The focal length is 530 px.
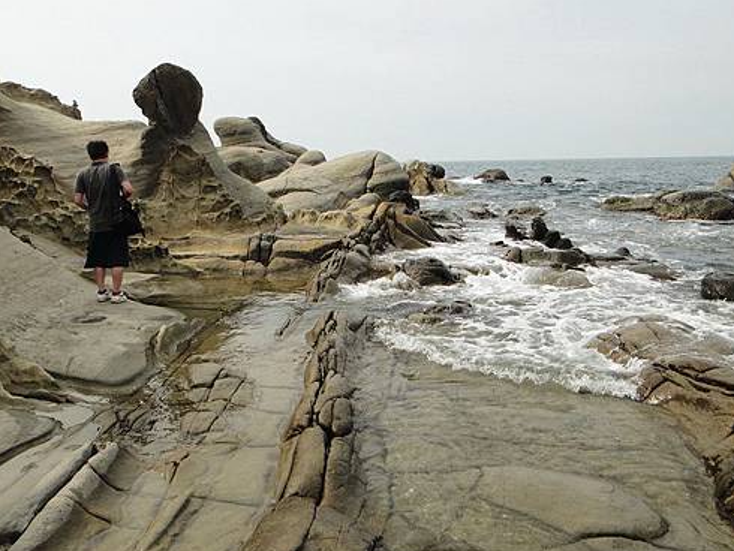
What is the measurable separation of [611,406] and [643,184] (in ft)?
160

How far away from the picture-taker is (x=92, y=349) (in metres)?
5.07

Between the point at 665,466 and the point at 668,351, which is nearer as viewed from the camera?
the point at 665,466

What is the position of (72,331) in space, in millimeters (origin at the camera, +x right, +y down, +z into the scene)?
(-3117, 594, 5416)

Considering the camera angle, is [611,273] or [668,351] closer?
[668,351]

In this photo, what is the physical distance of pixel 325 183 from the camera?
2170 cm

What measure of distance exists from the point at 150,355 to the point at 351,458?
9.11 ft

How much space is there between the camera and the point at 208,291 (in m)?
8.69

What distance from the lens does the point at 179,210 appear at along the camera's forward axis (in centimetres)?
1305

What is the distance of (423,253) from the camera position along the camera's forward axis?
43.3 feet

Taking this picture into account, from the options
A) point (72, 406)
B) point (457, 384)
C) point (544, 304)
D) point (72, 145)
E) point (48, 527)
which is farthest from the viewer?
point (72, 145)

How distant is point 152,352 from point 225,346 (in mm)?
815

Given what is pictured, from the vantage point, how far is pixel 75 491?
285 centimetres

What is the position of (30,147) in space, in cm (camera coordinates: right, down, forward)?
(-794, -302, 1209)

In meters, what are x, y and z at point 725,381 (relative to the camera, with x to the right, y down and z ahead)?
(3.01, 0.89, 4.56)

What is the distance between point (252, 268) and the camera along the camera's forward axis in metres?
10.6

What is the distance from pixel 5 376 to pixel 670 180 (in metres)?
61.3

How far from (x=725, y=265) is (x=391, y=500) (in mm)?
12651

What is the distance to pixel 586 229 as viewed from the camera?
20.1 m

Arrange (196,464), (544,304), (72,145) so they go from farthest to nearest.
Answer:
(72,145)
(544,304)
(196,464)

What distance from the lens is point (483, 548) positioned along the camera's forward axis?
109 inches

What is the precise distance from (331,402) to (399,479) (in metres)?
0.90

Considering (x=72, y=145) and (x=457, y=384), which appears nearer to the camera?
(x=457, y=384)
